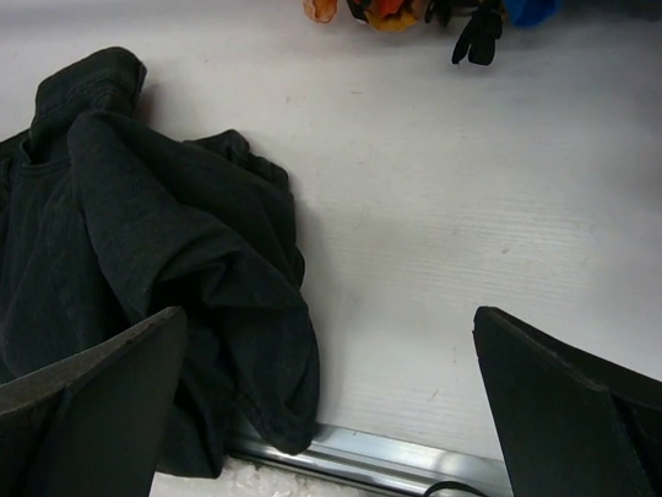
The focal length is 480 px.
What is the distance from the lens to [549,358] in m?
0.099

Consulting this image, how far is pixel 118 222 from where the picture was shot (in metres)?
0.273

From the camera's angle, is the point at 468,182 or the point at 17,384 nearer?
the point at 17,384

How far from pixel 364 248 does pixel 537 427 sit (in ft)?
0.913

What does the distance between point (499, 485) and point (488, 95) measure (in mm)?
283

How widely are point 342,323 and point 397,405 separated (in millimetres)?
73

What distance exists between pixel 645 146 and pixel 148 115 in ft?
1.387

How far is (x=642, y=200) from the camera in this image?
32.7 cm

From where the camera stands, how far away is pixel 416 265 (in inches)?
14.39

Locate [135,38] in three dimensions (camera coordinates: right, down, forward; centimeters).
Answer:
(-20.1, -21.5, 49.0)

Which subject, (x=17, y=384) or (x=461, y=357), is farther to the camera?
(x=461, y=357)

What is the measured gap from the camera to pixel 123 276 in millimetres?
265

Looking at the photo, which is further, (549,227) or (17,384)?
(549,227)

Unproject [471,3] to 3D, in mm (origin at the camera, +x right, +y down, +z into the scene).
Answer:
(104, -182, 353)

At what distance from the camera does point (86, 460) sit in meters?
0.090

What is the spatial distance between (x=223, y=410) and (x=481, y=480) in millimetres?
189

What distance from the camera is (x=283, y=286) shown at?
0.309 metres

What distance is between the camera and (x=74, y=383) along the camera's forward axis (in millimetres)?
88

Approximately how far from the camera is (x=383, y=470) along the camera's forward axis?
1.147 feet

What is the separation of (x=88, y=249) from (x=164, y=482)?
0.205 metres

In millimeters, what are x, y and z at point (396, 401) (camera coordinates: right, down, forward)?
(48, 112, 354)
